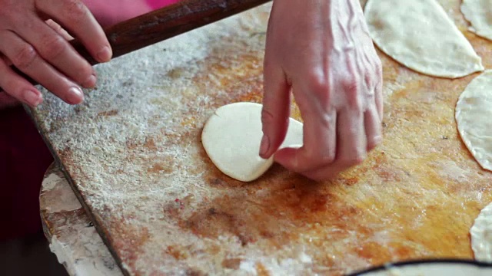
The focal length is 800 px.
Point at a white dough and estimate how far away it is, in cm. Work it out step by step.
Location: (241, 140)
Endpoints: (201, 139), (302, 142)
Span in pixels = √((302 - 201)² + (142 - 139)²) = 101 px
Actual span ≈ 8.0 cm
Distance = focal length · actual span / span in pixels = 800 · 8.0 / 101 = 63.4 cm
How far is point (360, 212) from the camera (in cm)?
59.4
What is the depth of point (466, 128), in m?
0.657
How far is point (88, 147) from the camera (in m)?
0.632
